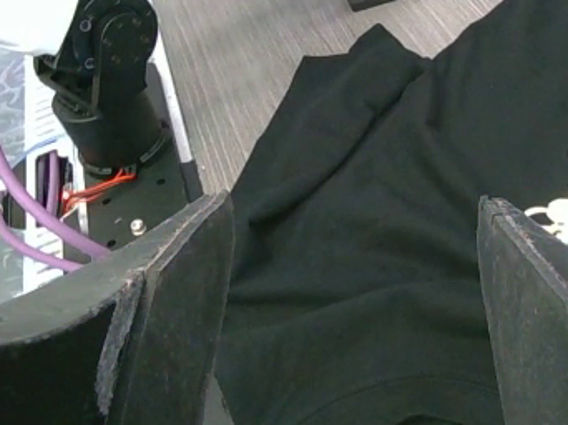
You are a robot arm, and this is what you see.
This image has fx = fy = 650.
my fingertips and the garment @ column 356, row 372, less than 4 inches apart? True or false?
false

